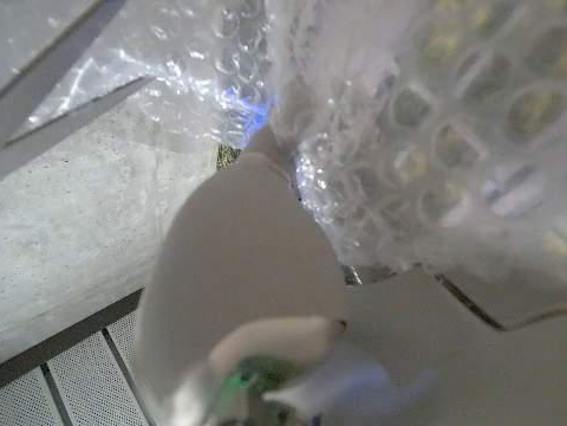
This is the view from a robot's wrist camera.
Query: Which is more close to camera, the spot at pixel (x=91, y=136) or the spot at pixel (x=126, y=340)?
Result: The spot at pixel (x=91, y=136).
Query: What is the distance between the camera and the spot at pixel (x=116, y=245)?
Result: 107.3 centimeters.
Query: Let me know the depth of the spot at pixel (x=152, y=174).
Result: 95.6 centimeters.
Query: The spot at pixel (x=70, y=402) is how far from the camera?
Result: 108.0 centimeters.
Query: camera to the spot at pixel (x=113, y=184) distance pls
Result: 88.9 centimeters.
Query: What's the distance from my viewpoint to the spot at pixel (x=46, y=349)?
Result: 116.0 centimeters.
